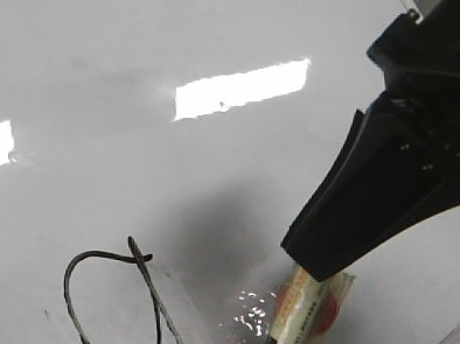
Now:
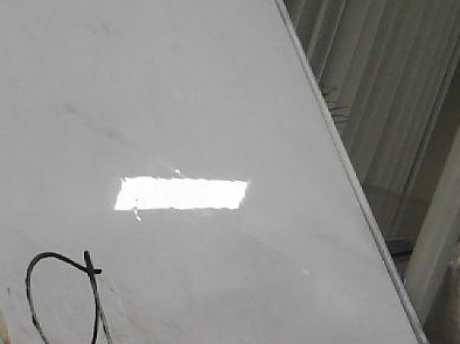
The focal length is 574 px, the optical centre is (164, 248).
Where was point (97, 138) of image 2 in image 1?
[116, 91]
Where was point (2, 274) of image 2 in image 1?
[35, 297]
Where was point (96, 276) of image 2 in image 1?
[147, 265]
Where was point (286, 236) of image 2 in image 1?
hidden
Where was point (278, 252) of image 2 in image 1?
hidden
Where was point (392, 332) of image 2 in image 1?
out of view
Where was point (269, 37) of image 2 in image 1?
out of view
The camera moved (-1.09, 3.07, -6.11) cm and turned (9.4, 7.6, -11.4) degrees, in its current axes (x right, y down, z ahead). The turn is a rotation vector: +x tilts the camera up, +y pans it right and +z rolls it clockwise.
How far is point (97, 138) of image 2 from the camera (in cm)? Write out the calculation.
In image 1: (116, 91)
Lens distortion: small
Without the rotation = (116, 91) rotated by (-9.4, -7.6, 11.4) degrees = (64, 173)
Disparity in y = 173 − 138 = 35 px
Pixels from centre = 173 − 248 = -75 px
Depth = (focal length × move down − pixels from centre × move ahead) ÷ disparity = (574 × 3.07 − (-75) × (-6.11)) ÷ 35 = (1762.18 − 458.25) ÷ 35 = 1303.93 ÷ 35 = 37.3 cm
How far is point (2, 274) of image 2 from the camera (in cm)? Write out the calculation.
In image 1: (35, 297)
Lens distortion: small
Without the rotation = (35, 297) rotated by (-9.4, -7.6, 11.4) degrees = (-69, 361)
Disparity in y = 361 − 274 = 87 px
Pixels from centre = 361 − 248 = 113 px
Depth = (focal length × move down − pixels from centre × move ahead) ÷ disparity = (574 × 3.07 − 113 × (-6.11)) ÷ 87 = (1762.18 − (-690.43)) ÷ 87 = 2452.61 ÷ 87 = 28.2 cm
